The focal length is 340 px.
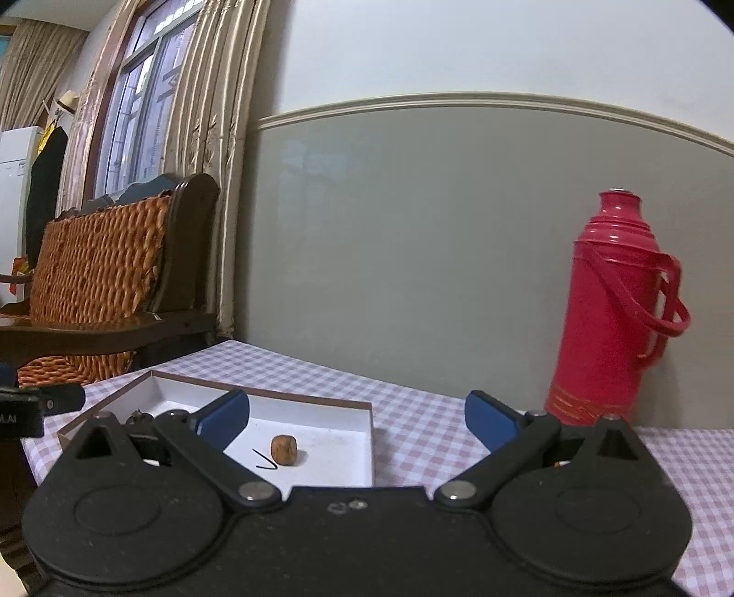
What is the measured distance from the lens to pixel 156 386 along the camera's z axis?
0.435m

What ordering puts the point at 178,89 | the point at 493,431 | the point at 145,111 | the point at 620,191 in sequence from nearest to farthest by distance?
the point at 493,431 < the point at 620,191 < the point at 178,89 < the point at 145,111

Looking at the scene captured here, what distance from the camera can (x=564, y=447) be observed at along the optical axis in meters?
0.076

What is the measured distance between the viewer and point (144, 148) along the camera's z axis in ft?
4.127

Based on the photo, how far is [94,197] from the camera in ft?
4.831

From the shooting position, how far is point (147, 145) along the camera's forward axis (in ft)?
4.100

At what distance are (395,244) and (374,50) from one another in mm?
474

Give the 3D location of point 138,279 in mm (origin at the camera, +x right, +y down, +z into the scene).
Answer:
(-521, -72, 684)

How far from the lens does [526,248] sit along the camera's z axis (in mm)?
531

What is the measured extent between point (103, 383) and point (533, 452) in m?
0.615

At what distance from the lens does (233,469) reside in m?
0.062

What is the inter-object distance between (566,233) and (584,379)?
253 millimetres

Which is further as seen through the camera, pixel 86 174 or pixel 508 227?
pixel 86 174

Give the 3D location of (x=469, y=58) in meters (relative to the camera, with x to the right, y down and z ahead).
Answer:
(0.225, -0.518, 0.535)

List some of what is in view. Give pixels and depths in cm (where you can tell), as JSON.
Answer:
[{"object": "tall red thermos", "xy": [610, 317], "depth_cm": 35.2}, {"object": "small black bent wire", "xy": [266, 460]}]

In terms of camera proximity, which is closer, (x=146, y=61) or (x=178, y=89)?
(x=178, y=89)

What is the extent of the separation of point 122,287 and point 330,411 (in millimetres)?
649

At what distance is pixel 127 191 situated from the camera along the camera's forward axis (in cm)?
87.9
